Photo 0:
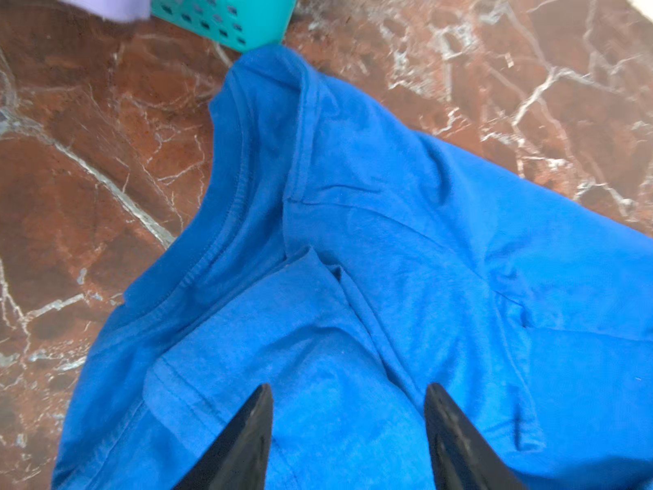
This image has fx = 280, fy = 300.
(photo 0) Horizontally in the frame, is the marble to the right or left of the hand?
Right
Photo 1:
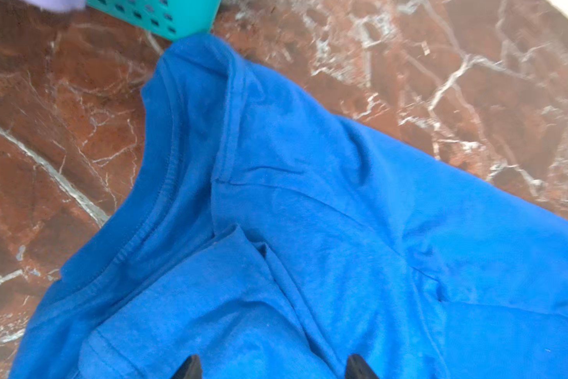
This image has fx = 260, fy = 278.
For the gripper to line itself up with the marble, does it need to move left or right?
Right
